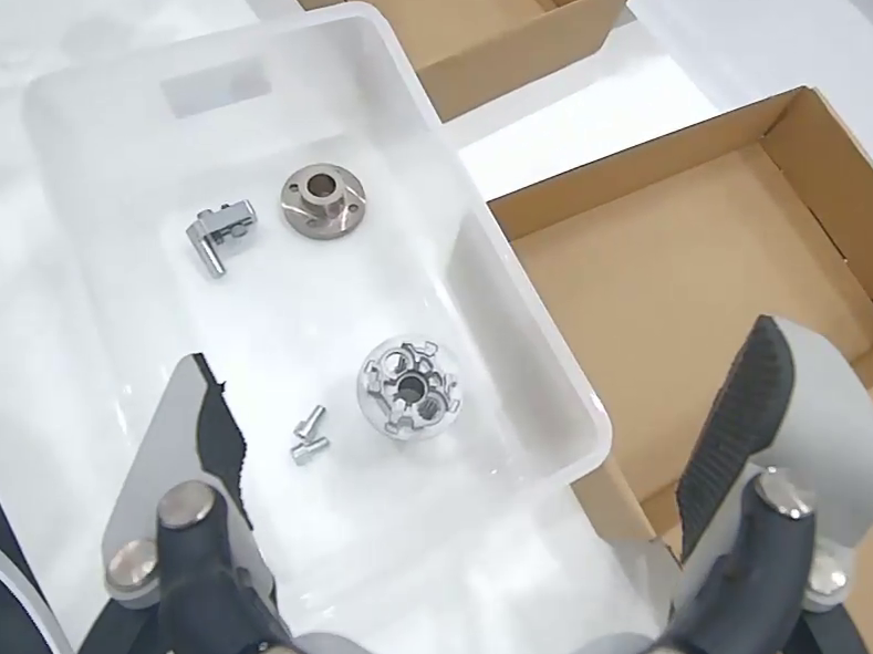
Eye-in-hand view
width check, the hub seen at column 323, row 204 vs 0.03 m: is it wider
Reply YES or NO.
YES
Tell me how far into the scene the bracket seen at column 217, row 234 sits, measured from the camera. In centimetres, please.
The bracket seen at column 217, row 234 sits about 33.7 cm away.
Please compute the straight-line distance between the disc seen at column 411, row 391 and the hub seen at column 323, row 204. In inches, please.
5.4 in
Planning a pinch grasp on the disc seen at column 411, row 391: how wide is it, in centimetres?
About 5.5 cm, judging by the image.
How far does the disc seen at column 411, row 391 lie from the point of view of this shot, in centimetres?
Somewhere near 30.2 cm.
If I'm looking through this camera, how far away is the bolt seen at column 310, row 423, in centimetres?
I'd estimate 31.7 cm.
